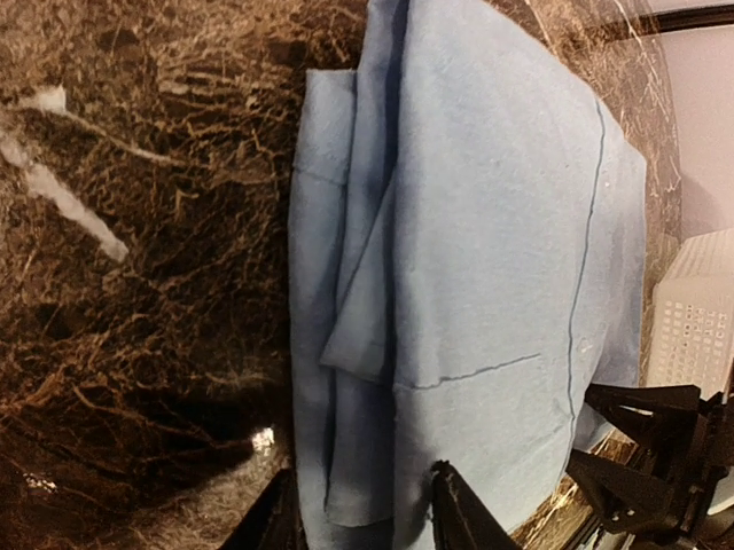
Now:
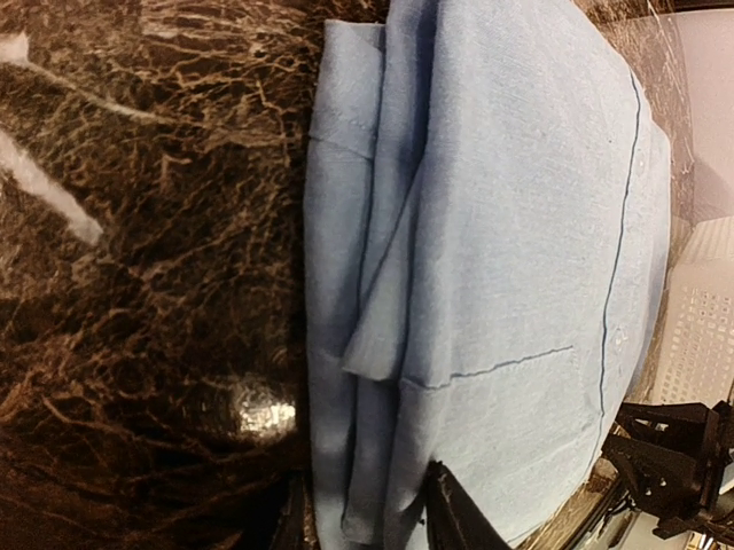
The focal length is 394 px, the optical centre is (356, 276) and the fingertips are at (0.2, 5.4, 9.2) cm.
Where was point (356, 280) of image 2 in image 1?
[332, 286]
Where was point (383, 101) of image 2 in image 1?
[355, 137]
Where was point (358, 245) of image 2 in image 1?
[334, 258]
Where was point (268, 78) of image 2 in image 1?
[262, 127]
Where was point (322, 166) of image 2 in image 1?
[303, 192]
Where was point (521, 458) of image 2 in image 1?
[508, 461]
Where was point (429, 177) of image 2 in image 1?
[400, 202]
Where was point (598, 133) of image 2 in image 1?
[554, 159]
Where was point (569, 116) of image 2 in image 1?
[522, 145]
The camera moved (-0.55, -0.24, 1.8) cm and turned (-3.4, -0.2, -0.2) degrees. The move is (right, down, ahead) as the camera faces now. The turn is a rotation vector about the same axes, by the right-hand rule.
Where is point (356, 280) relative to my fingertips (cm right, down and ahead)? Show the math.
Match in image 1: (332, 286)
Lens distortion: small
Corrected for the turn = (332, 286) rotated by (3.4, 0.2, 0.2) degrees = (333, 263)
Parallax in x = 333 - 356 = -23 px
Pixels from centre = 333 - 356 = -23 px
Depth = (focal length * move right - pixels from centre * move ahead) / parallax = (394 * (-0.55) - (-23) * 1.8) / (-23) = (-216.7 - (-41.4)) / (-23) = -175.3 / (-23) = 7.6 cm
Right of the camera = (x - centre x) * depth / focal length = (356 - 356) * 7.6 / 394 = 0.0 cm
Down from the camera = (y - centre y) * depth / focal length = (280 - 276) * 7.6 / 394 = 0.1 cm
From the fingertips = (right, down, depth) - fingertips = (0.0, 0.1, 7.6) - (0.2, 5.4, 9.2) = (-0.2, -5.3, -1.6) cm
Between the fingers? no
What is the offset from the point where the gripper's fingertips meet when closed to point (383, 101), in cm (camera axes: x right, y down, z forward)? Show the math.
Match in image 1: (355, 137)
Lens distortion: small
Corrected for the turn = (355, 137) rotated by (3.4, 0.2, 0.2) degrees = (357, 110)
Parallax in x = 357 - 383 = -26 px
Pixels from centre = 357 - 356 = 1 px
Depth = (focal length * move right - pixels from centre * move ahead) / parallax = (394 * (-0.55) - 1 * 1.8) / (-26) = (-216.7 - 1.8) / (-26) = -218.5 / (-26) = 8.4 cm
Right of the camera: about 0.6 cm
Down from the camera: about -4.0 cm
From the fingertips = (right, down, depth) - fingertips = (0.6, -4.0, 8.4) - (0.2, 5.4, 9.2) = (0.4, -9.4, -0.8) cm
Between the fingers? no
